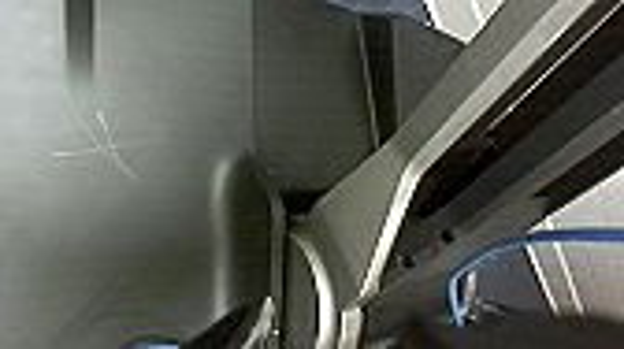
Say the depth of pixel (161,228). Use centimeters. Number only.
24.9

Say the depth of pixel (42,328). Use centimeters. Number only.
20.6

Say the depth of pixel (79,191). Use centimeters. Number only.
22.1

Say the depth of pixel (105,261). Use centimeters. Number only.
22.8

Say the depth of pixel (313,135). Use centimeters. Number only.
36.9

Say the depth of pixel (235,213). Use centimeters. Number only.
27.1

